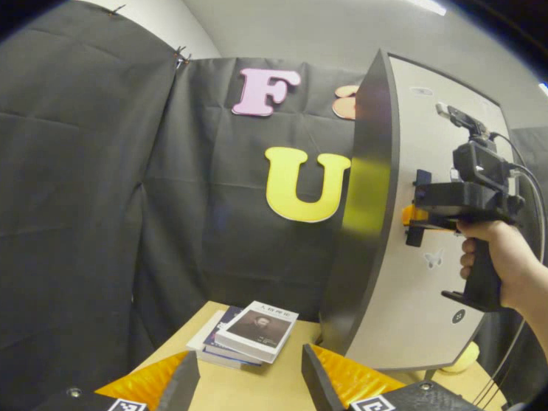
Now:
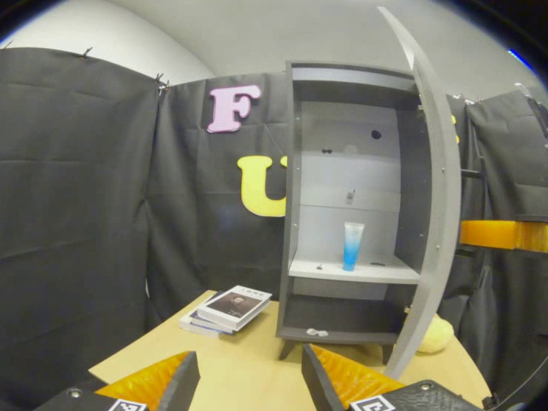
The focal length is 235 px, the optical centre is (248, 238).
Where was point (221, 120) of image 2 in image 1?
[251, 102]
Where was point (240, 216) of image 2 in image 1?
[260, 216]
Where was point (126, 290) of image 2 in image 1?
[108, 296]
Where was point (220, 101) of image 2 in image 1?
[251, 82]
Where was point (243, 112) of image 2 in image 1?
[278, 98]
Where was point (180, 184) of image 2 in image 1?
[190, 169]
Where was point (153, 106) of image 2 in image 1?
[169, 77]
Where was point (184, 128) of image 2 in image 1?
[204, 105]
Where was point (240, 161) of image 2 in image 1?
[269, 151]
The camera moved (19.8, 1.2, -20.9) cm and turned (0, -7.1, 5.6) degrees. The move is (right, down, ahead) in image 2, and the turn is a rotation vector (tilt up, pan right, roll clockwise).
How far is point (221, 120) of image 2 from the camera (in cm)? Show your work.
Same point in image 1: (251, 102)
Lens distortion: too large to triangulate
Depth by eye ≈ 112.5 cm
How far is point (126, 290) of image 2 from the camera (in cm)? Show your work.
Same point in image 1: (108, 296)
Lens distortion: too large to triangulate
Depth by eye ≈ 108.7 cm
